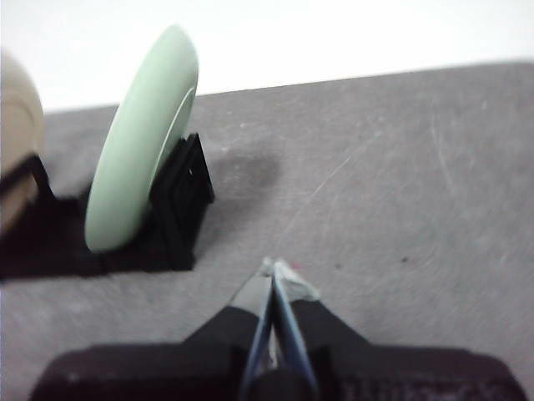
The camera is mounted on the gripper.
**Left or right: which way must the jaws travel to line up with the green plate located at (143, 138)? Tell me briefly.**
left

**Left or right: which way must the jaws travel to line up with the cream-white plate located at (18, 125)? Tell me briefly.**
left

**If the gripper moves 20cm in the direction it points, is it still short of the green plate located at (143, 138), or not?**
no

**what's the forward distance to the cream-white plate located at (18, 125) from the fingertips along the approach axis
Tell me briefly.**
Still 24.5cm.

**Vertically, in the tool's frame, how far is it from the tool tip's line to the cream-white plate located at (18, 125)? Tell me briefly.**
Around 0.8cm up, I think.

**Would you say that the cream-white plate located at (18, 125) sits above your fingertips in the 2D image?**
Yes.

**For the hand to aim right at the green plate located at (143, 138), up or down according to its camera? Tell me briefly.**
Up, in the image.

